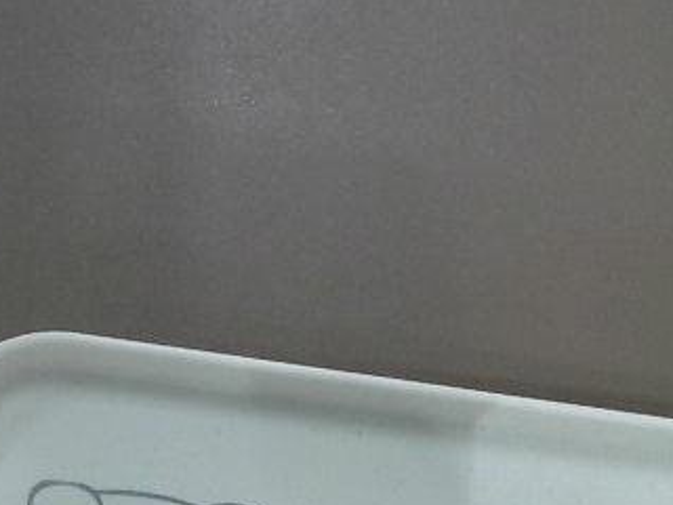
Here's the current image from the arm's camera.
> Report the depth value at the spot at pixel (93, 139). (Unit: cm)
26.4 centimeters
> Looking at this photo, is the spot at pixel (369, 426) farther from the camera than the spot at pixel (577, 49)?
No
> I want to know how far the spot at pixel (343, 177) is from the camera. (Unit: cm)
27.7 centimeters
> I want to know how far the spot at pixel (398, 280) is from the camera. (Unit: cm)
27.4 centimeters
> What depth does the camera see the spot at pixel (209, 402) at, in cm?
25.0 centimeters
> If I drew a straight line from the spot at pixel (577, 49) to the spot at pixel (209, 402), how long would it be, in cm?
15.3 centimeters
